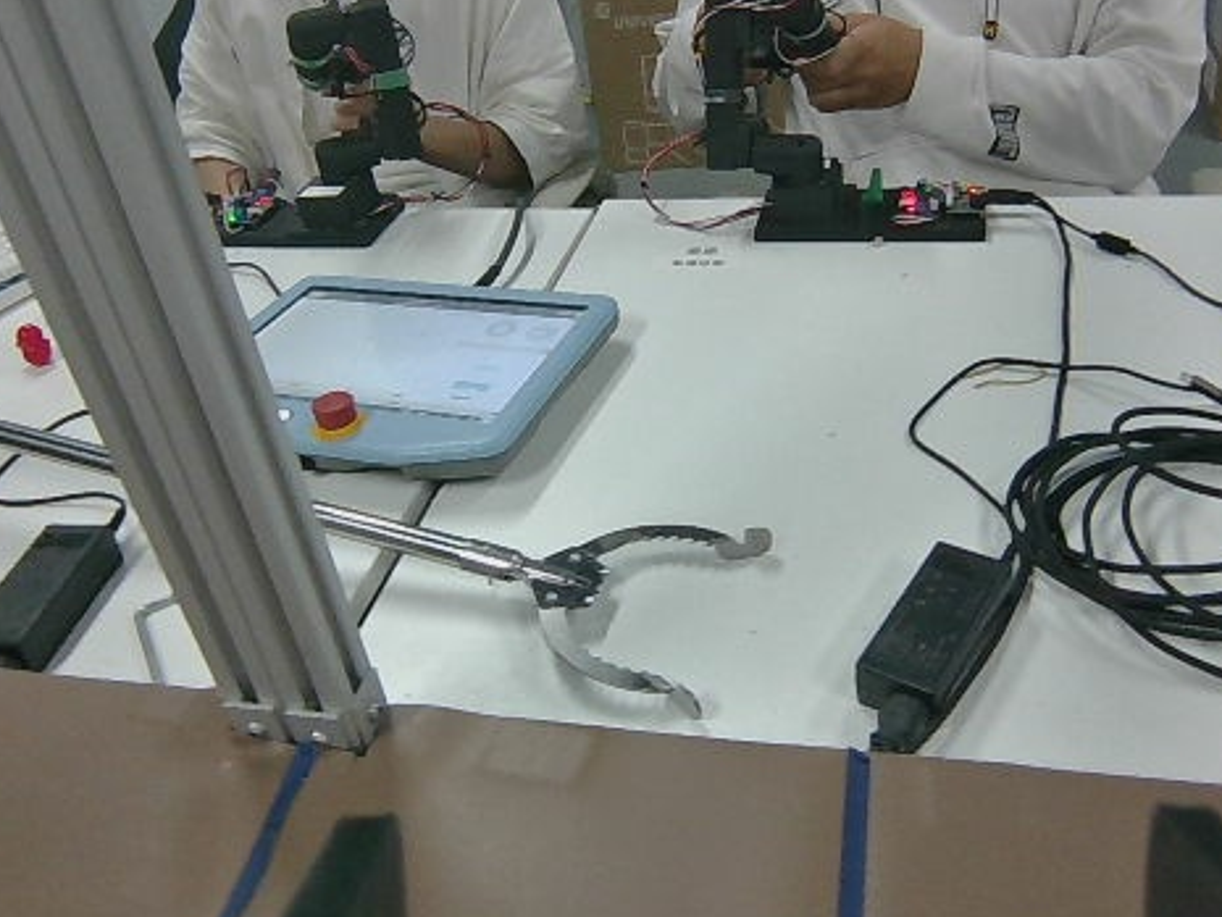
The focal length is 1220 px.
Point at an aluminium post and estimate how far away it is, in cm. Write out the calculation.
Location: (124, 295)
Endpoints: (31, 283), (209, 218)
Size in the image = √((209 − 31)² + (283 − 218)²) = 189 px
Actual size ≈ 6.8 cm
Distance from the camera = focal length × actual size ÷ size in the image = 1220 × 6.8 ÷ 189 = 43.9 cm
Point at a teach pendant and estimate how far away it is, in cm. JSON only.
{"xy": [424, 361], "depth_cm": 88.3}
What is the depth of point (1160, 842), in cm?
14.3
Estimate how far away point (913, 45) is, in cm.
117.1
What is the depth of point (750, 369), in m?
0.892
